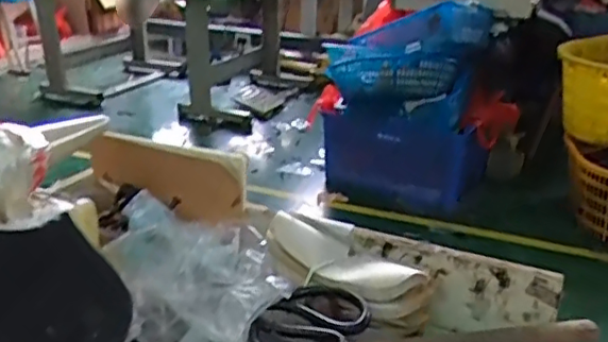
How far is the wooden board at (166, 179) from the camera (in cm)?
70.9
